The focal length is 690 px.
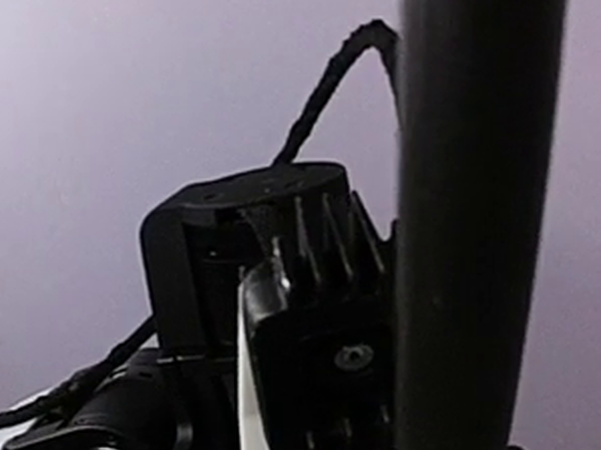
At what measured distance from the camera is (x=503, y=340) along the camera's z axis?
0.166ft

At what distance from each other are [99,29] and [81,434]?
1.155ft

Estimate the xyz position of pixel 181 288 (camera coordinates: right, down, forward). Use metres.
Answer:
(-0.039, 0.021, 0.225)

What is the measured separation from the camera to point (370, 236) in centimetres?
11.6

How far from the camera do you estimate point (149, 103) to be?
511mm

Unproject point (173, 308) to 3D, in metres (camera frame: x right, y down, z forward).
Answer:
(-0.043, 0.028, 0.228)

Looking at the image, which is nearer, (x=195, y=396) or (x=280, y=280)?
(x=280, y=280)

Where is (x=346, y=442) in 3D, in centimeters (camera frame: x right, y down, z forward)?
(0.9, 4.2, 12.8)

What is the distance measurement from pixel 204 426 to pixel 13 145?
0.345m

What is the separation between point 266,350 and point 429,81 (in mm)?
77

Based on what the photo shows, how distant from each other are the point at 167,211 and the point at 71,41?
332mm

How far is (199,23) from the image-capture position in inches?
20.02

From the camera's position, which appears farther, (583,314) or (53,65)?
(583,314)

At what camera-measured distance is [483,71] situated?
4.2 cm

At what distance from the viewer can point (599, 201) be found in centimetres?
60.0

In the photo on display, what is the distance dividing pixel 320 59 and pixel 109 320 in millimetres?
264

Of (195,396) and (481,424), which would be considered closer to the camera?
(481,424)

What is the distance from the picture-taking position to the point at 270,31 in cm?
52.0

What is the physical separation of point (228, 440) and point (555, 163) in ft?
1.474

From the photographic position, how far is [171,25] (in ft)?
1.656

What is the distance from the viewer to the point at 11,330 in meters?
0.512

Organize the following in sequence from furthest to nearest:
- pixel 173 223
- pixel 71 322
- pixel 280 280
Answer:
pixel 71 322
pixel 173 223
pixel 280 280

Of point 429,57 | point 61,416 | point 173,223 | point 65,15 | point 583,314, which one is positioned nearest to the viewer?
point 429,57
